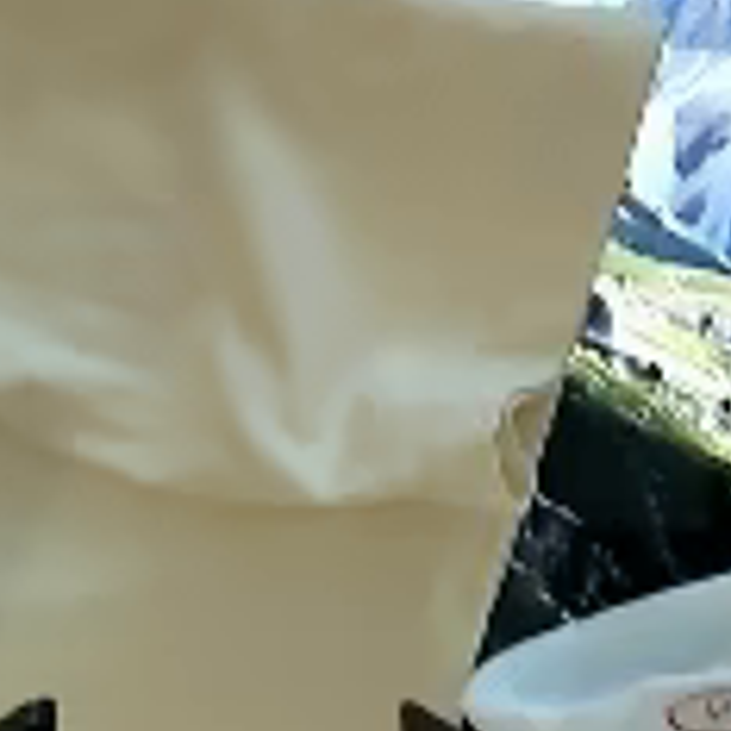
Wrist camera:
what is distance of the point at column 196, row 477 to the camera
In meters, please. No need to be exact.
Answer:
About 0.44 m from the camera.
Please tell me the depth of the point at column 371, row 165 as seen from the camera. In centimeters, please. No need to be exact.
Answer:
The point at column 371, row 165 sits about 45 cm away.
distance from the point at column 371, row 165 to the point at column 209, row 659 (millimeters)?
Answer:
approx 158 mm
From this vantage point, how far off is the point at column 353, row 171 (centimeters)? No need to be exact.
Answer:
About 45 cm.
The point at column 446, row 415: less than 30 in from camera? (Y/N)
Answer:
Y.
